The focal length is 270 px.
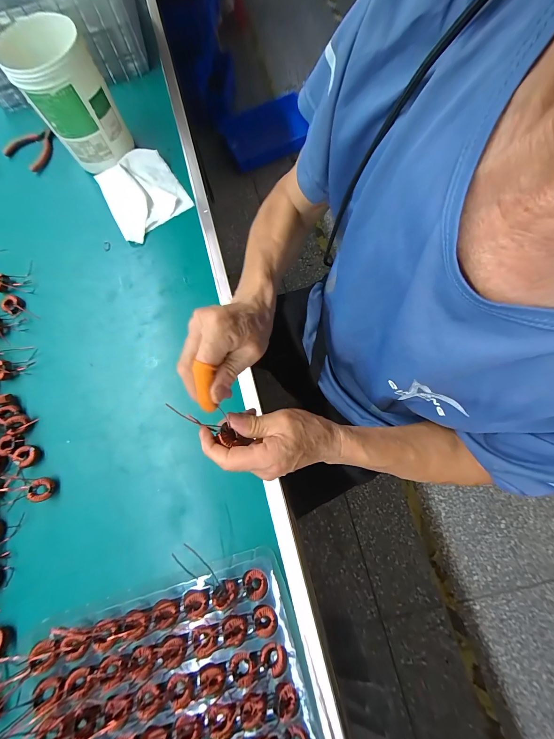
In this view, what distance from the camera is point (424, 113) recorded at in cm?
16.5

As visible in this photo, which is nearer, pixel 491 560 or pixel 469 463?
pixel 469 463

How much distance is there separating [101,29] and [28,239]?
37.2cm

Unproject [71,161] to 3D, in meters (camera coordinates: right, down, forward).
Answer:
(-0.341, -0.346, 0.426)

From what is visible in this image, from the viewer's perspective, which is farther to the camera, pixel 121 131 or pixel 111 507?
pixel 121 131

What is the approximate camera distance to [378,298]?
244 mm

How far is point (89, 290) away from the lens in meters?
0.390

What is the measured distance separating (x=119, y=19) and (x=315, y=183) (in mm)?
509

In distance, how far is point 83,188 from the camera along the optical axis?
16.89 inches

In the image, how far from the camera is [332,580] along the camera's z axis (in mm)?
925

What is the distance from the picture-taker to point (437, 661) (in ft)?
2.820

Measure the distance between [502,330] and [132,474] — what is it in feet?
1.300

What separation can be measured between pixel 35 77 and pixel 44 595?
61.8cm

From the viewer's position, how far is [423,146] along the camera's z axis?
17.2 cm

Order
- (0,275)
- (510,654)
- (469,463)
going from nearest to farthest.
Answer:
(469,463) → (0,275) → (510,654)

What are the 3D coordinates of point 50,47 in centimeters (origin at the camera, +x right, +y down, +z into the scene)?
(-30.2, -43.0, 34.0)

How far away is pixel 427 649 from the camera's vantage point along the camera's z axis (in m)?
0.871

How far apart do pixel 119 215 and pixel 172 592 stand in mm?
526

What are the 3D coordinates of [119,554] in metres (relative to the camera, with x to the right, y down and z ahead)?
(-0.189, 0.221, 0.316)

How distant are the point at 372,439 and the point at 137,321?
1.142 ft

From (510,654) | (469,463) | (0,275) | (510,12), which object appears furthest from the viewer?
(510,654)

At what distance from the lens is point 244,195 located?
1.274m

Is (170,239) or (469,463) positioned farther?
(170,239)
